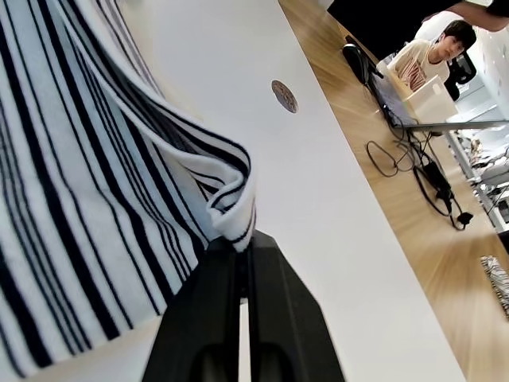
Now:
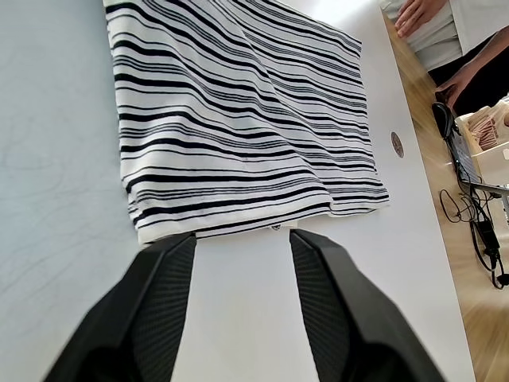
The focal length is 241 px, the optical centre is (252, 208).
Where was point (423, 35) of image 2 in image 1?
out of view
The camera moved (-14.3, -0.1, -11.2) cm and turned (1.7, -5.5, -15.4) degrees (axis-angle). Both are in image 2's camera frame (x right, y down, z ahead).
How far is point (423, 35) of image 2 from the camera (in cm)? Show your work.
Match in image 1: out of view, so can't triangulate
Estimated depth: about 70.5 cm
